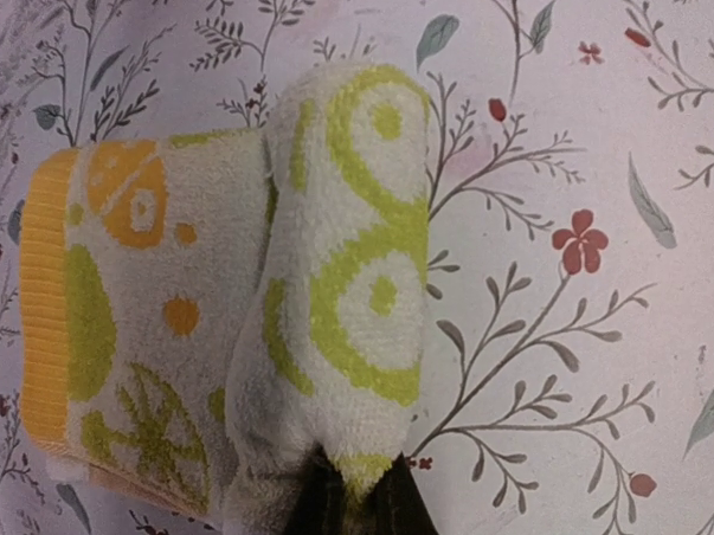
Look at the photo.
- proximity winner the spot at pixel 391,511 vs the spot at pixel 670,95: spot at pixel 391,511
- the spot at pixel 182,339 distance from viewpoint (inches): 4
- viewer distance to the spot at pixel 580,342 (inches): 4
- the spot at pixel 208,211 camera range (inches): 4
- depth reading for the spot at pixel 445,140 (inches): 5
